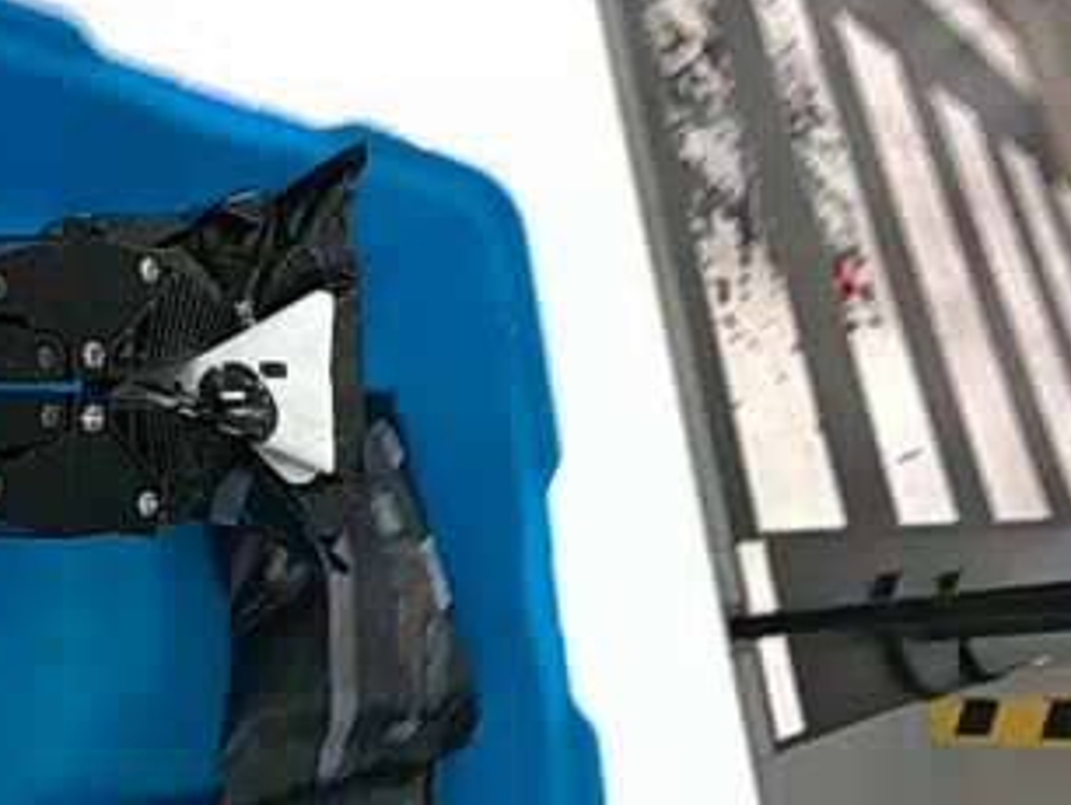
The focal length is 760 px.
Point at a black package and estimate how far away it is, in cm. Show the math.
Position in the image: (351, 708)
Opposite edges: (236, 612), (449, 612)
Span in pixels = 449 - 236 = 213 px
True span ≈ 6.9 cm
Distance = focal length * true span / span in pixels = 760 * 6.9 / 213 = 24.6 cm
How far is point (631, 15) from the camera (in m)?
2.233
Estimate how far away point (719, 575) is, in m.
1.662
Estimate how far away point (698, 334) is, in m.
1.914
